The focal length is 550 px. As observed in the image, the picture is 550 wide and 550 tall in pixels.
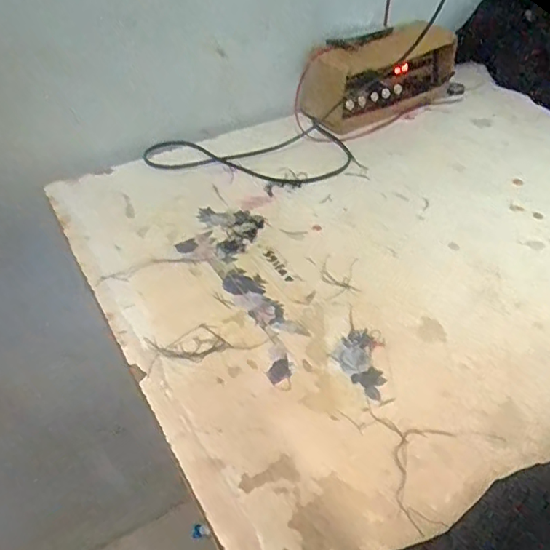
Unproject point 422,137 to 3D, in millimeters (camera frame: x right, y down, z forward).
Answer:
(169, -157, 628)

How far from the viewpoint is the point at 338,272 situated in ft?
1.539

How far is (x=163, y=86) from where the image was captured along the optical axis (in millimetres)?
562

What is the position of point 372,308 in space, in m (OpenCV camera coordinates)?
(0.078, 0.027, 0.439)

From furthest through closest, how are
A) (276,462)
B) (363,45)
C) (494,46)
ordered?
(494,46), (363,45), (276,462)

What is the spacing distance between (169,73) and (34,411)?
53.3 centimetres

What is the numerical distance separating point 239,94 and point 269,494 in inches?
18.76

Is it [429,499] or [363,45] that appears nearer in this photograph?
[429,499]

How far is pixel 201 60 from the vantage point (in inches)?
22.94

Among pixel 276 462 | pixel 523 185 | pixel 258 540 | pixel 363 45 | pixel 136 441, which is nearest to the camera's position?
pixel 258 540

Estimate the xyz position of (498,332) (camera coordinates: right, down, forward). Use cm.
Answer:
(17.0, 4.4, 41.5)

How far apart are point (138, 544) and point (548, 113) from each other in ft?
3.265

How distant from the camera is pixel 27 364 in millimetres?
741

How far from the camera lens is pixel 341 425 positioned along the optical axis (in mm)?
365

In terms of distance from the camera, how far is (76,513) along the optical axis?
3.157 feet

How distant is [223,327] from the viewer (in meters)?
0.430

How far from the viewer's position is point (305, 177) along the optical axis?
568 millimetres

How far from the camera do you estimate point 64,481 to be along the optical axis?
36.15 inches

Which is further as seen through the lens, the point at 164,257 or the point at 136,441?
the point at 136,441

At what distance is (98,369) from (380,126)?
53.8cm

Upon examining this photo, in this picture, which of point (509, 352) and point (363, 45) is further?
point (363, 45)

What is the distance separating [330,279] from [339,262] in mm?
21

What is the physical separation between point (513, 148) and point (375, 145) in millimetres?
152
